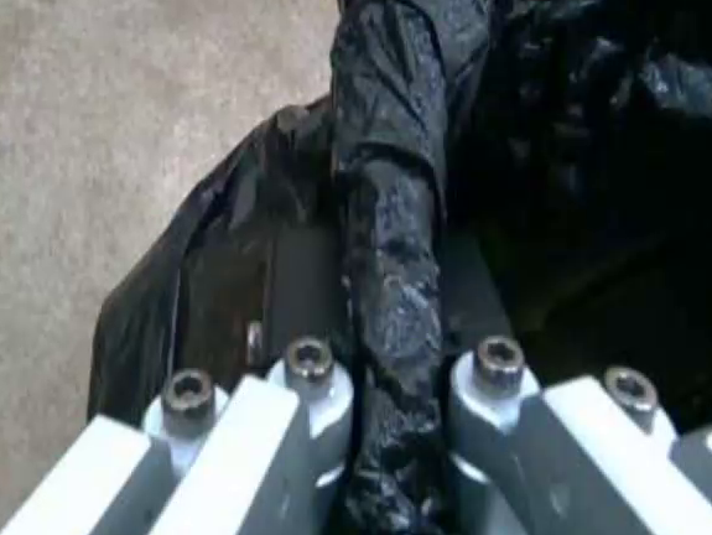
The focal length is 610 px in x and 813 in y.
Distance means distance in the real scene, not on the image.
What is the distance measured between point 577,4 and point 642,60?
0.03 meters

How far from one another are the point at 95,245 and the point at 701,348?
0.42m

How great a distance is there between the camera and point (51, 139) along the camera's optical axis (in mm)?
503

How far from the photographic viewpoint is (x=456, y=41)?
0.12 meters

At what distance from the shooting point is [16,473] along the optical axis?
0.38m

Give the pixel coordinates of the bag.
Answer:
(390, 317)

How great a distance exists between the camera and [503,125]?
195mm

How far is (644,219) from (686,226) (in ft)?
0.05

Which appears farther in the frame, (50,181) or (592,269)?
(50,181)

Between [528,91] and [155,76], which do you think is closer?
[528,91]

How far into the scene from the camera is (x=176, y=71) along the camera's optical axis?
0.62 meters

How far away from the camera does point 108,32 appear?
1.939 feet

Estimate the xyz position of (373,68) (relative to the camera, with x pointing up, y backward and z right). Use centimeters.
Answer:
(2.8, -11.3, 0.3)

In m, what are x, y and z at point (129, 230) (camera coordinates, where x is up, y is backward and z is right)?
(0.023, -0.504, -0.194)

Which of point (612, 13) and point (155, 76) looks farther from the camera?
point (155, 76)

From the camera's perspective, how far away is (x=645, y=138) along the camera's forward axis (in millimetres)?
203

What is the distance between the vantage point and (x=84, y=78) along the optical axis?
550 mm

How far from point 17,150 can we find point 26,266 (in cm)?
8.8
